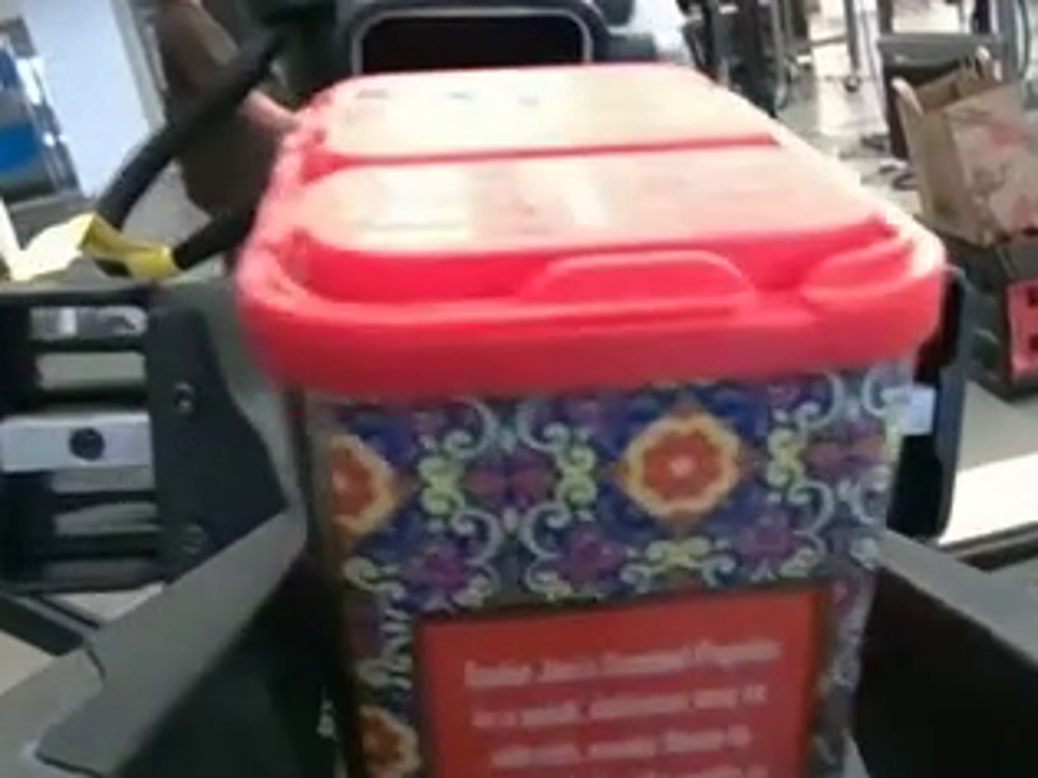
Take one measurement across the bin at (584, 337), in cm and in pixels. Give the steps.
Physical span: about 4.0 cm
Opposite edges: (314, 527), (881, 527)
Span in pixels = 881 - 314 = 567 px
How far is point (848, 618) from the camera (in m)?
0.078
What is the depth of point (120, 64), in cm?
447.2
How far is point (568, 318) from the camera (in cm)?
6.6
